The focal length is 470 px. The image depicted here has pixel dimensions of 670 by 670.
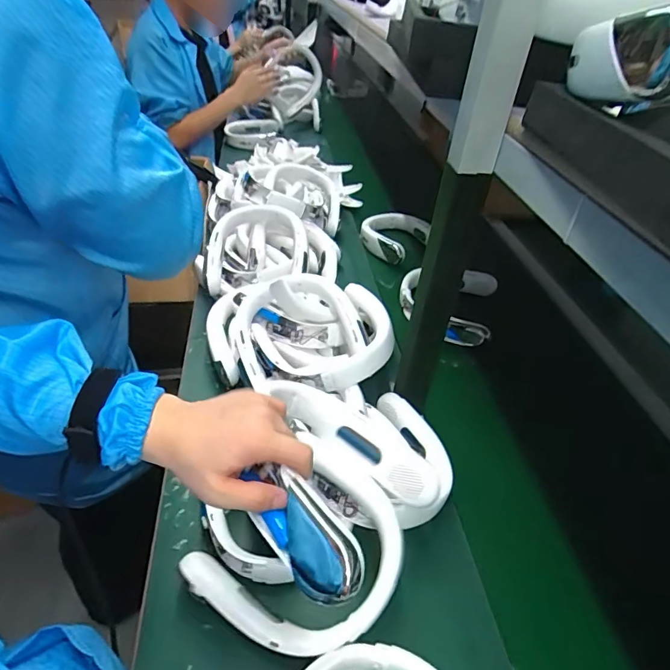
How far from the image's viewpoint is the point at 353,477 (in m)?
0.51

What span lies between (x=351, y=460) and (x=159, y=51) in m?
1.40

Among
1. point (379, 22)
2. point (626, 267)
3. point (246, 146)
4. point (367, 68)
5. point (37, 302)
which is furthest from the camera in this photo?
point (367, 68)

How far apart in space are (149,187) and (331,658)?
488 mm

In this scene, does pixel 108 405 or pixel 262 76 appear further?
pixel 262 76

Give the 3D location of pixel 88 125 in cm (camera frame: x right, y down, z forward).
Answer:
(-20.9, -17.7, 39.4)

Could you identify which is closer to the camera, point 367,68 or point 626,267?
point 626,267

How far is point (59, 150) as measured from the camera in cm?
38.4

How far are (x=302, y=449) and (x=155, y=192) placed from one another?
29.4 cm

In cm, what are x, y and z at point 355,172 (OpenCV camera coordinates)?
(7.3, -57.6, 164.8)

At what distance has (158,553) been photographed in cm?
55.6

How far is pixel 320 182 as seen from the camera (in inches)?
50.44

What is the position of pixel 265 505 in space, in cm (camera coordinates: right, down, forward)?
(-5.0, 12.3, 33.7)

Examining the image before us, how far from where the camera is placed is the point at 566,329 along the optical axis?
95.8 cm

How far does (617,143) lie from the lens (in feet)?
1.01

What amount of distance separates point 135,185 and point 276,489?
0.31 m

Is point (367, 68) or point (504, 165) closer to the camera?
point (504, 165)

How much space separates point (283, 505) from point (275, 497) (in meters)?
0.01

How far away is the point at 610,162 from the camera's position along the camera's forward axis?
12.52 inches

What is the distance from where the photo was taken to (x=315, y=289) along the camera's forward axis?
758mm

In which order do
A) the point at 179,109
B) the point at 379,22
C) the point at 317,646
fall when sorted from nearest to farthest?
the point at 317,646 < the point at 379,22 < the point at 179,109

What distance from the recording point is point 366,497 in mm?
505

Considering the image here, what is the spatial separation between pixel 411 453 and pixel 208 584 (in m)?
0.26
